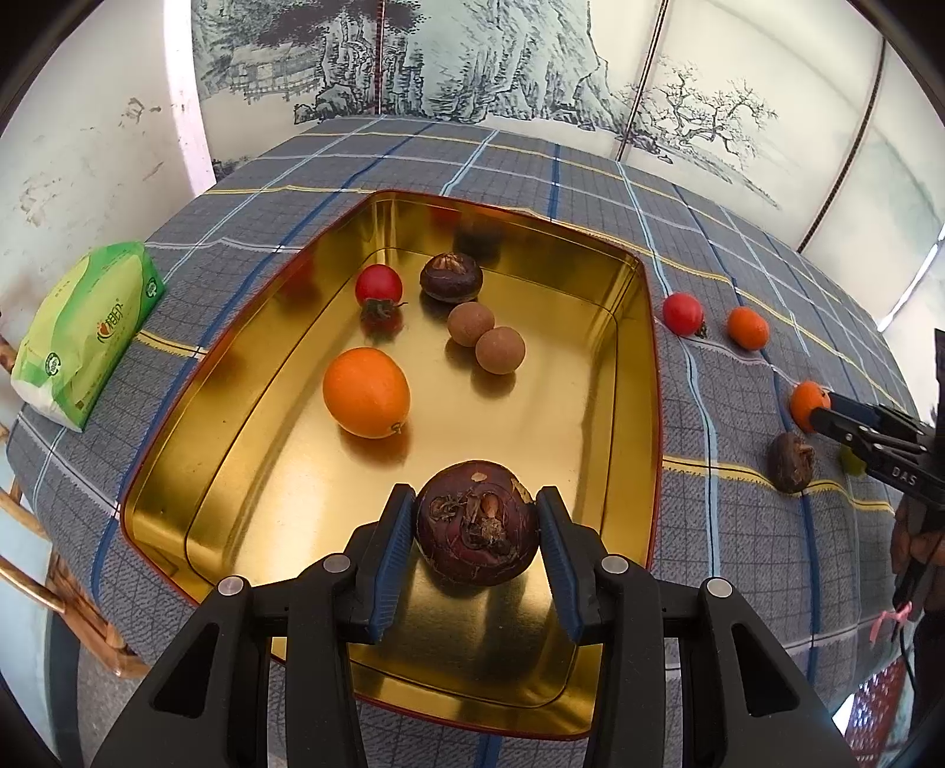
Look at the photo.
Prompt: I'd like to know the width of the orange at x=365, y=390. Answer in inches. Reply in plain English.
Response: To fit around the orange at x=365, y=390, the fingers should spread 1.4 inches.

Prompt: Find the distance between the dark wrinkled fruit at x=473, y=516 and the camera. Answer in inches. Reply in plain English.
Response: The range from the camera to the dark wrinkled fruit at x=473, y=516 is 3.9 inches.

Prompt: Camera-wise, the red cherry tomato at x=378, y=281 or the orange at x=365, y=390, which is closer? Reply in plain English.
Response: Between the orange at x=365, y=390 and the red cherry tomato at x=378, y=281, the nearer to the camera turns out to be the orange.

